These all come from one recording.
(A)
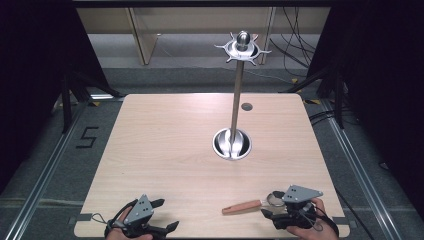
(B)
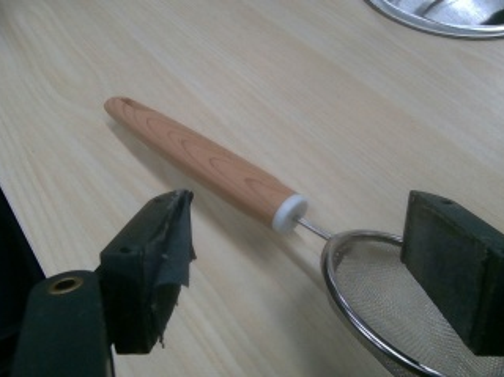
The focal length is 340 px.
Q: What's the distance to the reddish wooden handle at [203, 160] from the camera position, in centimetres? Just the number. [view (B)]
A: 14.4
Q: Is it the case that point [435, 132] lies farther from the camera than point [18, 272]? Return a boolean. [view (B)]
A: False
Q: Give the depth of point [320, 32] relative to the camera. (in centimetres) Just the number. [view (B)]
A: 22.3
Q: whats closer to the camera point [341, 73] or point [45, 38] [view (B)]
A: point [341, 73]
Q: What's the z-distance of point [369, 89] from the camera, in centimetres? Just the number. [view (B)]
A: 19.5
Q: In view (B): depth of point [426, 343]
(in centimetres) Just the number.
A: 12.6
